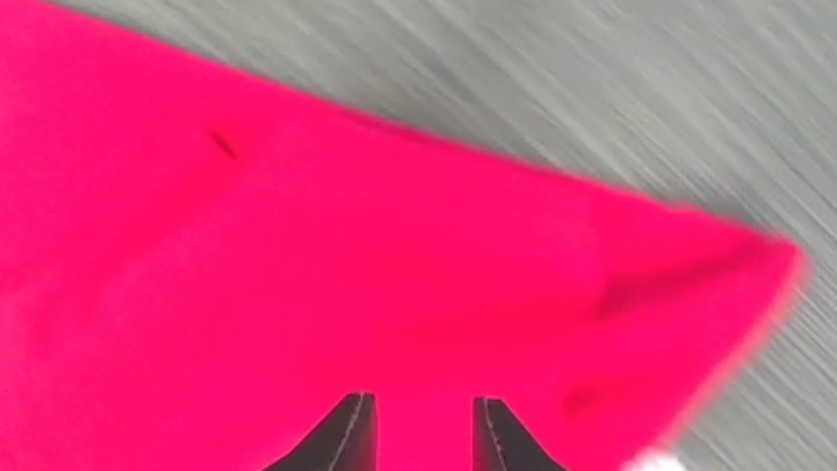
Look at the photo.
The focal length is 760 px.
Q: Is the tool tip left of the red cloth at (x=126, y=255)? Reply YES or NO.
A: NO
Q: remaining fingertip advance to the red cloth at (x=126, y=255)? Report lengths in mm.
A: Along where the gripper points, the separation between its tips and the red cloth at (x=126, y=255) is 77 mm.
